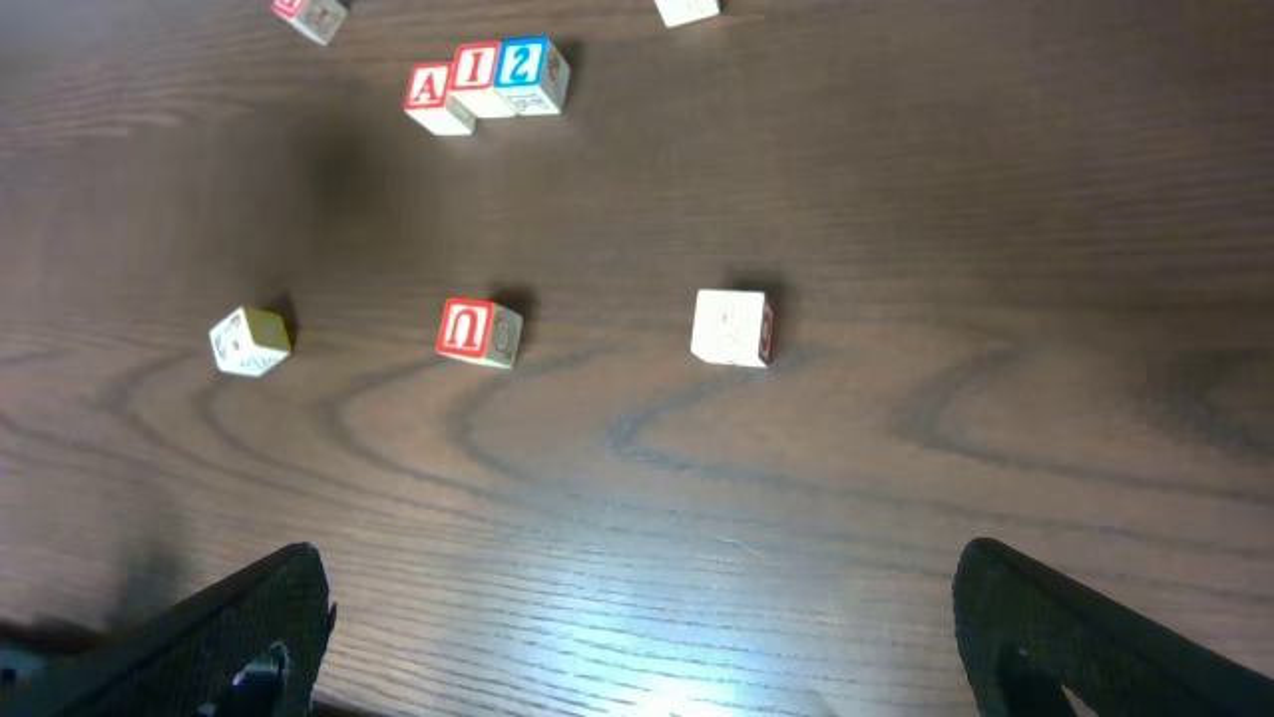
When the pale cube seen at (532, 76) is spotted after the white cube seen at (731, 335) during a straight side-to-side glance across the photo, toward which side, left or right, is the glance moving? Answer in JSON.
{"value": "left"}
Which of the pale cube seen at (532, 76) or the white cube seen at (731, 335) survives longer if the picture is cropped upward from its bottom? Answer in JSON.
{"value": "the pale cube"}
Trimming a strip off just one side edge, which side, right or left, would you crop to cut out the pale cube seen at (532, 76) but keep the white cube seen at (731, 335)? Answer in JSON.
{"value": "left"}
